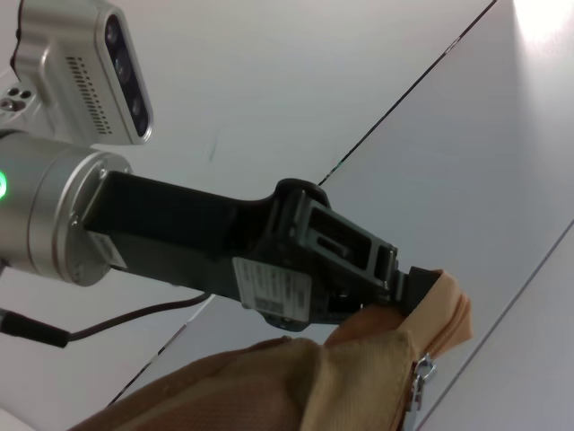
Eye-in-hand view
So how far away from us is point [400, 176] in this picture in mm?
697 mm
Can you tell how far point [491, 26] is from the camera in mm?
795 mm
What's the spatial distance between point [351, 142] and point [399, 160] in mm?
73 mm
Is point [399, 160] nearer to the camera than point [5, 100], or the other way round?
Point [5, 100]
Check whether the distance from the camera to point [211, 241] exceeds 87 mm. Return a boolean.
True
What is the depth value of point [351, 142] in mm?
744 mm
